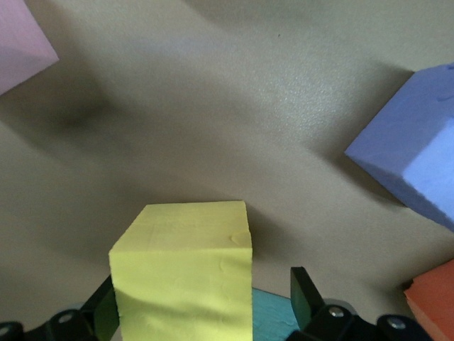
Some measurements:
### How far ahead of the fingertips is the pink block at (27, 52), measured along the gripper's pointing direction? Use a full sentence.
The fingertips would come level with the pink block at (27, 52) after a forward move of 0.6 centimetres.

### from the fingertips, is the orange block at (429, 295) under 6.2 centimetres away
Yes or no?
No.

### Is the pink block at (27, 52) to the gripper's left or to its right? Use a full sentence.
Relative to the end effector, the pink block at (27, 52) falls on the left.

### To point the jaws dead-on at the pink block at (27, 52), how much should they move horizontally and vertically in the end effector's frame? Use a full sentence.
To center the pink block at (27, 52) on the tool axis, the gripper moves 10.3 centimetres to the left and 12.7 centimetres up.

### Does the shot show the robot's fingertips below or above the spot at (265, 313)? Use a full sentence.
In the shot, the robot's fingertips are above the spot at (265, 313).

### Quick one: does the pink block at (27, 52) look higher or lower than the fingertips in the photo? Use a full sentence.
In the photo, the pink block at (27, 52) appears higher than the fingertips.

